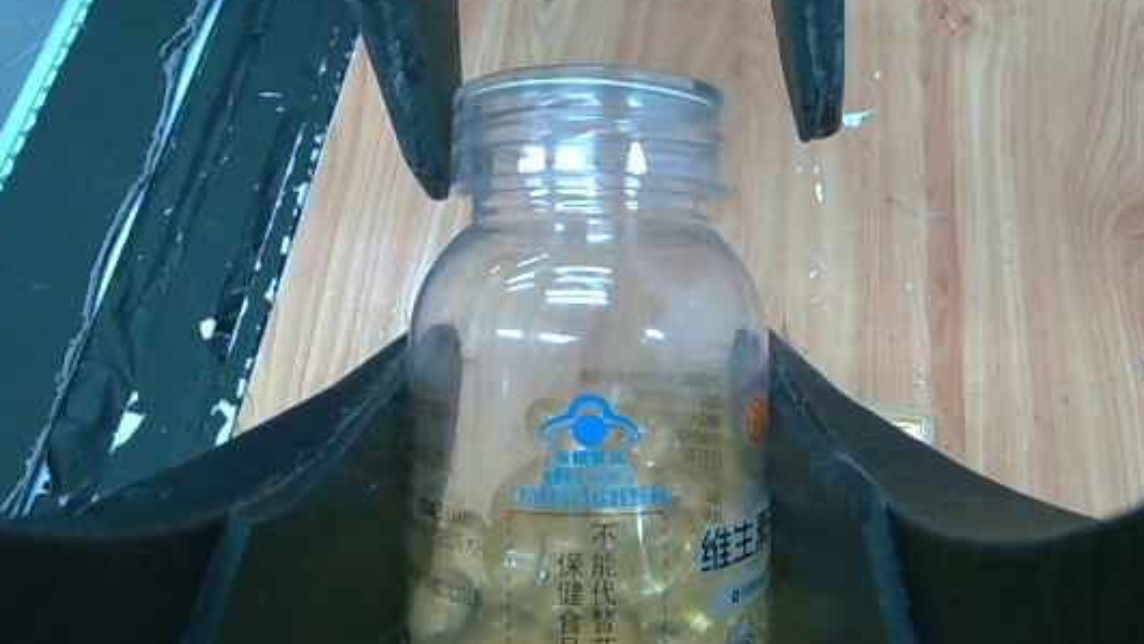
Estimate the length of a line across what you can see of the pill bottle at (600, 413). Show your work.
True size ≈ 4.5 cm
Endpoints: (414, 413), (768, 413)
Apparent size = 768 − 414 = 354 px
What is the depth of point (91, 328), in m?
0.31
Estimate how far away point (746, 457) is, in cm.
10.2
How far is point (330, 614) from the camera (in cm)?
8.9
